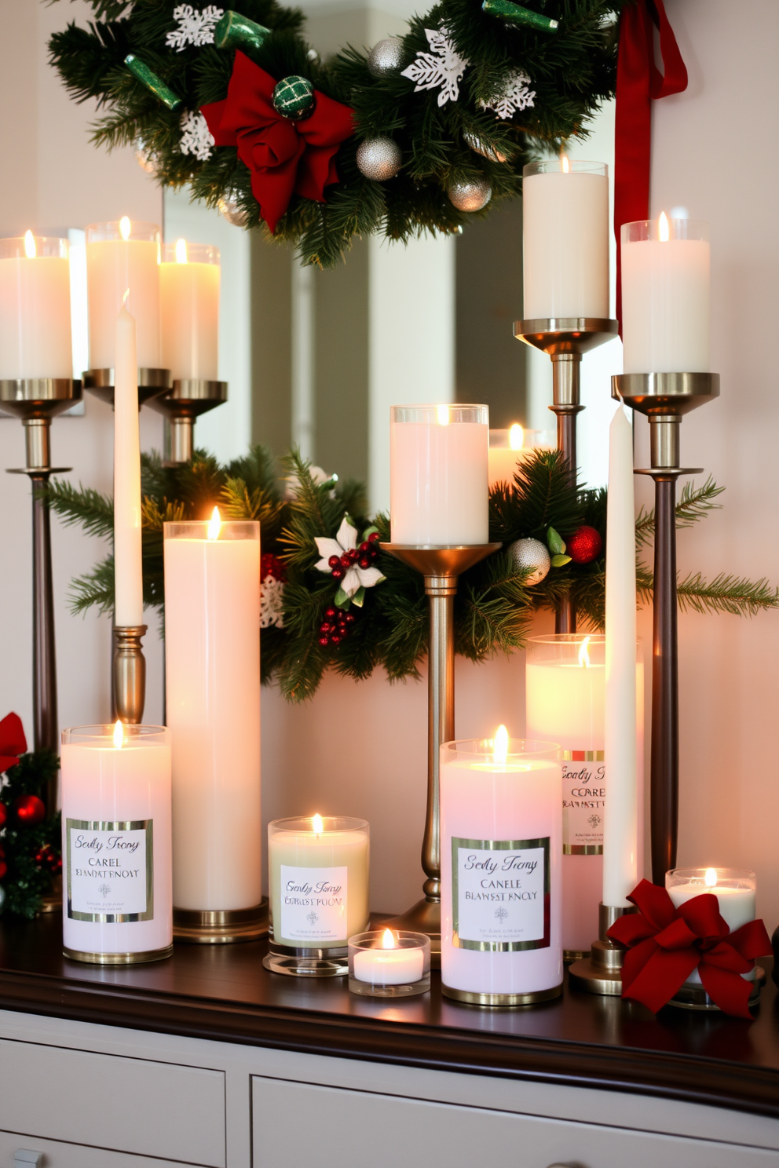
Need depth of the white snowflake ornament at pixel (x=438, y=67) from the camera. Roughly is fine. Answer: About 4 ft
Estimate depth: the metal candlestick base at pixel (x=437, y=708). Roughly is fine. Answer: About 4 ft
Estimate the distance that separates point (x=521, y=449) and the white snowflake ornament at pixel (x=438, y=67). Roughly is fine. Answer: About 1 ft
Could you figure out which of point (x=521, y=449) and the glass pillar candle at pixel (x=501, y=871) is farther away? Answer: Point (x=521, y=449)
